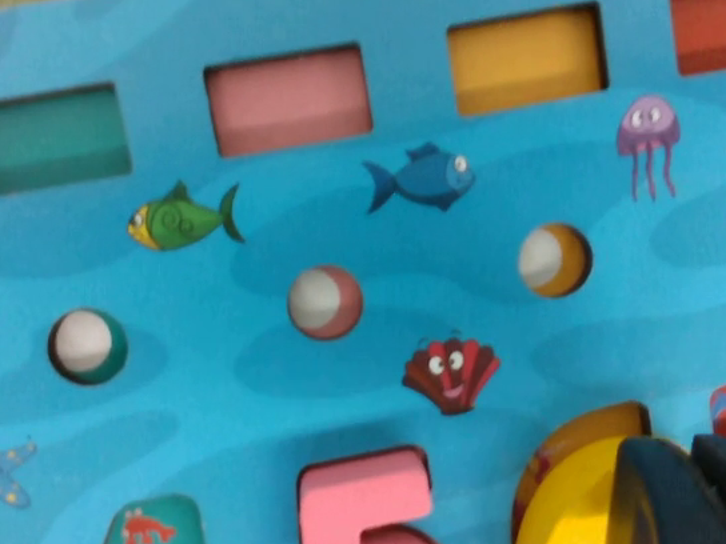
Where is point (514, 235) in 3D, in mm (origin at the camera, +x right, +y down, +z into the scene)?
(26, -6, 137)

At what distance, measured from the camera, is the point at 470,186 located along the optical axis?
0.136 m

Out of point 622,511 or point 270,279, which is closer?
point 622,511

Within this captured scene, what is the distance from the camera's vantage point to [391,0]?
0.135 m

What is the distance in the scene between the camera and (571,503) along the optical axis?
0.429 feet

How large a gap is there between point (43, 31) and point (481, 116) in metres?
0.071

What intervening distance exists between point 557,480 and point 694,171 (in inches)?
2.28

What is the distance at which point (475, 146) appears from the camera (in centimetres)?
13.6

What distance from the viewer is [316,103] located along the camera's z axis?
0.444 ft

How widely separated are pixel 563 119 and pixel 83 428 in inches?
3.75

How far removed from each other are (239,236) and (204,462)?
0.038 m

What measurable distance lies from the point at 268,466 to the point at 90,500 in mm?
30

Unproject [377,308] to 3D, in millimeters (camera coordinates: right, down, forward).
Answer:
(2, 6, 136)

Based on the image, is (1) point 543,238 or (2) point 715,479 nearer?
(2) point 715,479

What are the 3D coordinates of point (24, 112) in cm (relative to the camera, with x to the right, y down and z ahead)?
(-5.4, -2.5, 13.2)

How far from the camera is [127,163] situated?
0.439ft

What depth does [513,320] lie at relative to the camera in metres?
0.138

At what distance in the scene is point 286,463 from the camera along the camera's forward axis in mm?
137

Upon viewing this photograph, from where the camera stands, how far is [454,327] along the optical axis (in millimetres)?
137

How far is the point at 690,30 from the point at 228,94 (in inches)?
3.11

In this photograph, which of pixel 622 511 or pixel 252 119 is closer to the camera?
pixel 622 511
